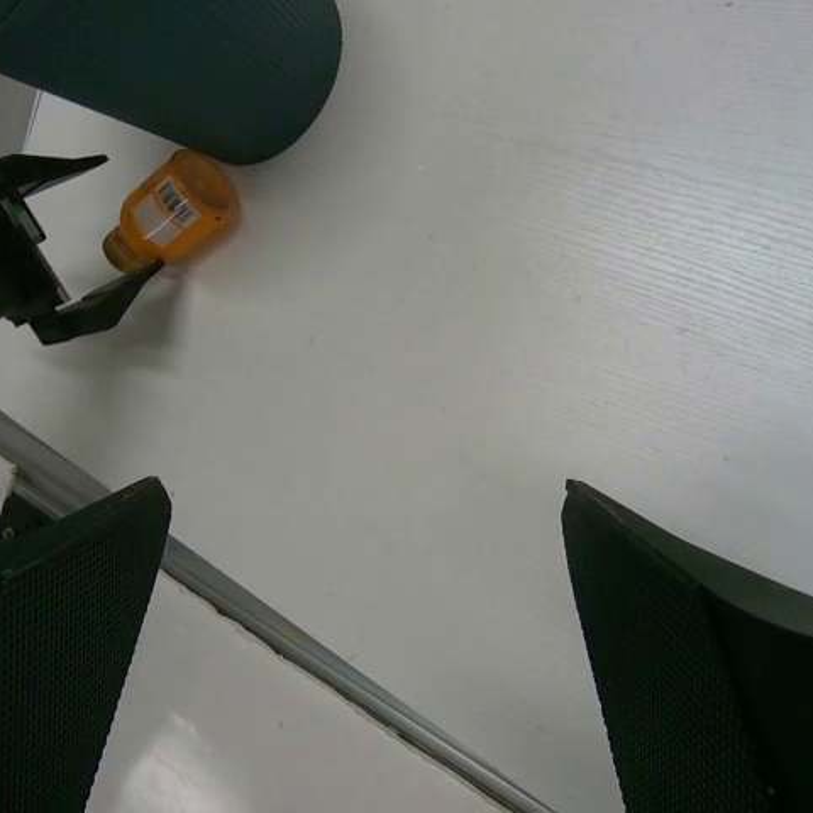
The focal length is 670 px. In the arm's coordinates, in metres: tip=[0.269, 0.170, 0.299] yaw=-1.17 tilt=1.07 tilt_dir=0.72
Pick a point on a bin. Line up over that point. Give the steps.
Bin: at (154, 60)
Going straight down, the gripper lands at: (616, 486)
Error right in the image ≈ -0.232 m
Error up in the image ≈ 0.254 m
Image right, in the arm's axes = (cos(yaw), sin(yaw)) = (cos(-1.17), sin(-1.17)) = (0.390, -0.921)
Image up, in the arm's axes = (-sin(yaw), cos(yaw)) = (0.921, 0.390)
Move = error right · image right + error up · image up = -0.232 · (0.390, -0.921) + 0.254 · (0.921, 0.390) = (0.143, 0.313) m
New position = tip + move = (0.269, 0.170) + (0.143, 0.313) = (0.412, 0.483) m
Distance to move = √(0.143² + 0.313²) = 0.344 m
Lined up before moving (within 0.02 m)? 0.344 ≥ 0.02, so no
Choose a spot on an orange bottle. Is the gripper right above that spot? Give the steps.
Orange bottle: at (178, 207)
Going straight down, the gripper lands at: (616, 486)
Error right in the image ≈ -0.312 m
Error up in the image ≈ 0.212 m
Image right, in the arm's axes = (cos(yaw), sin(yaw)) = (cos(-1.17), sin(-1.17)) = (0.390, -0.921)
Image up, in the arm's axes = (-sin(yaw), cos(yaw)) = (0.921, 0.390)
Move = error right · image right + error up · image up = -0.312 · (0.390, -0.921) + 0.212 · (0.921, 0.390) = (0.074, 0.370) m
New position = tip + move = (0.269, 0.170) + (0.074, 0.370) = (0.343, 0.540) m
Distance to move = √(0.074² + 0.370²) = 0.377 m
Lined up (within 0.02 m)? 0.377 ≥ 0.02, so no
